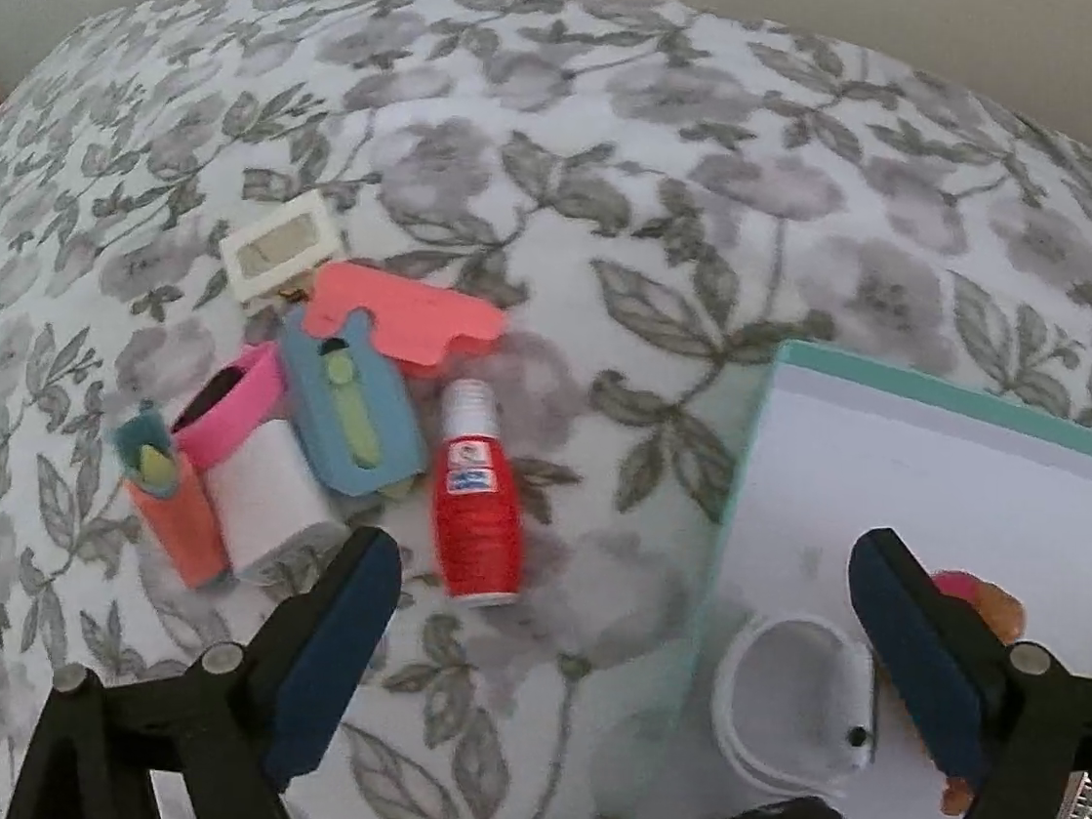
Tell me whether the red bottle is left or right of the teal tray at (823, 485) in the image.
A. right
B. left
B.
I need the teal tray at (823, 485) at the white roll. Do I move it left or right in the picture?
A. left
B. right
A.
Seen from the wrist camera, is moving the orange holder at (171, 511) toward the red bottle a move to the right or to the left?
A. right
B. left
A.
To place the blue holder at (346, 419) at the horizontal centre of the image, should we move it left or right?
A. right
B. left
A.
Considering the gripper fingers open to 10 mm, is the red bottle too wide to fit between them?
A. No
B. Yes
B.
